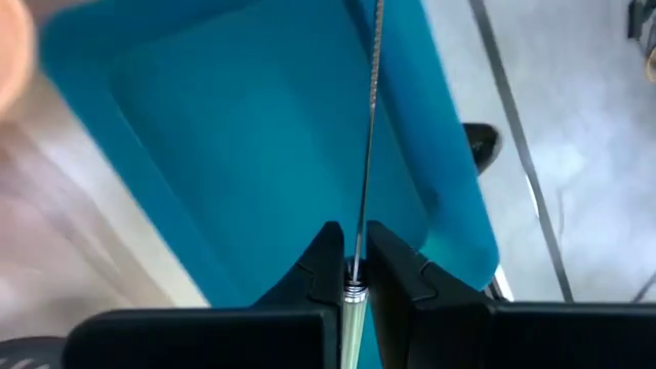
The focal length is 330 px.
Distance of point (409, 158) from the lens?
=> 0.275 metres
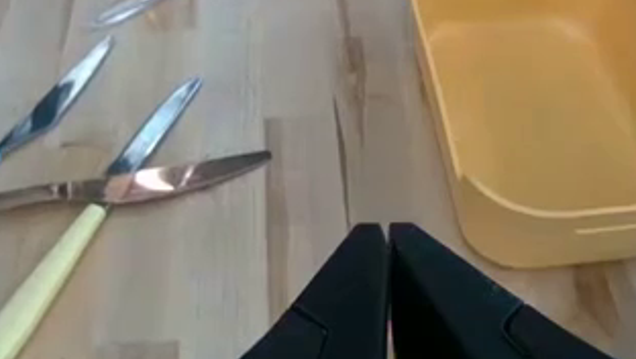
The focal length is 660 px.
Distance of point (96, 139) from the lens?
=> 0.394 metres
